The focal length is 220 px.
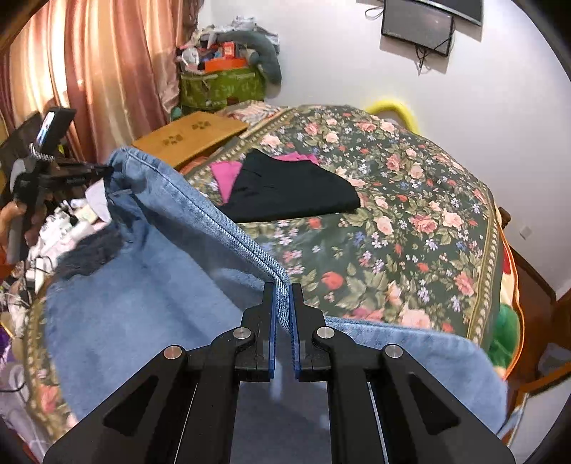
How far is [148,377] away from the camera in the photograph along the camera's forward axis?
1.91 inches

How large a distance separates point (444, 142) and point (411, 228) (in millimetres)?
1115

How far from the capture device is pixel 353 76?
107.7 cm

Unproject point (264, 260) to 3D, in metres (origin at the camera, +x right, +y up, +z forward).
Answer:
(-0.008, -0.013, 0.128)

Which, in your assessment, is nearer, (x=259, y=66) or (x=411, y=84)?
(x=411, y=84)

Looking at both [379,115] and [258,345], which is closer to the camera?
[258,345]

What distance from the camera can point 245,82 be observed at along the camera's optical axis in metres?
1.27

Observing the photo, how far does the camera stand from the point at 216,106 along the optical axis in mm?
1327

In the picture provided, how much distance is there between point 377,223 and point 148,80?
175.0 centimetres

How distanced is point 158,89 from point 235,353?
1891 mm

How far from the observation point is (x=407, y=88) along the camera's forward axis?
0.92m

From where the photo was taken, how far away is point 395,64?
858 millimetres

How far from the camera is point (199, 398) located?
4.5cm

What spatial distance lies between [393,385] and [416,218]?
1.474 ft

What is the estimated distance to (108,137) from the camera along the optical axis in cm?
107.1

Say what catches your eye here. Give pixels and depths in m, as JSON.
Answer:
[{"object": "bed", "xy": [410, 200], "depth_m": 0.430}]

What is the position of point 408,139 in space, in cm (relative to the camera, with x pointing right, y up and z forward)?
(40.0, 30.4, 54.7)
